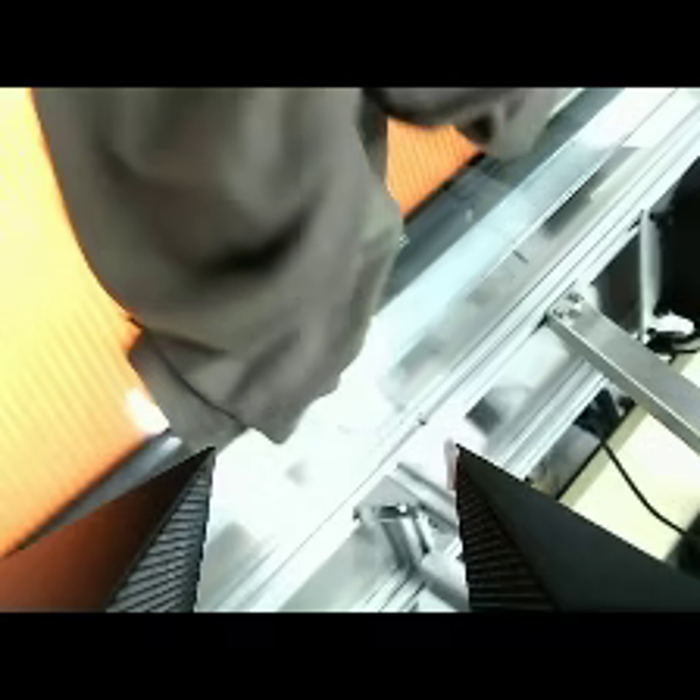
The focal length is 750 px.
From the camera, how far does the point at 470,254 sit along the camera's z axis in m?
0.469

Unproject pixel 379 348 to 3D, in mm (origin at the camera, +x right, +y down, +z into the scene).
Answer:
(31, -8, 441)

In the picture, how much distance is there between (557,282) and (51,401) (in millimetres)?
362

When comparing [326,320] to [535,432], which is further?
[535,432]

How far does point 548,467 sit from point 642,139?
270 mm

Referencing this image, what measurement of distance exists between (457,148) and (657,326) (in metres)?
0.327

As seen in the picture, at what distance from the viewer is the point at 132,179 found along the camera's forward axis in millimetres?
291

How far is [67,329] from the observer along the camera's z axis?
306mm

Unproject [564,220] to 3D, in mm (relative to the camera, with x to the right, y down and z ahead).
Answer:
(167, -100, 527)

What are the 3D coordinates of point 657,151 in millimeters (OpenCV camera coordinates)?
(255, -162, 577)

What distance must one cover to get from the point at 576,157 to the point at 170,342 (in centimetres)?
32.3

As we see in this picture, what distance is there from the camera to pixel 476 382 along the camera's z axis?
19.97 inches

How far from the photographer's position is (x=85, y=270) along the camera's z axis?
0.301 meters

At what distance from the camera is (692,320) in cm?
65.0

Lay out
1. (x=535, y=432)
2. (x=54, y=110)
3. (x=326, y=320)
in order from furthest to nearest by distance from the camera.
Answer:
1. (x=535, y=432)
2. (x=326, y=320)
3. (x=54, y=110)

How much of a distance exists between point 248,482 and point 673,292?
0.429 metres

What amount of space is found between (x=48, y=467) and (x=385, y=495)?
0.206m

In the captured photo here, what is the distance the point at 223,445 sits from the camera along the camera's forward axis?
0.387m

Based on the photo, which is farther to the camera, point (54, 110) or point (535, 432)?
point (535, 432)

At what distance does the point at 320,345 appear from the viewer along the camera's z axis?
1.290 ft

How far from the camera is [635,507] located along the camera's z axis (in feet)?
2.329

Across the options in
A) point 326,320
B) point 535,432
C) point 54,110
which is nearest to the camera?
point 54,110
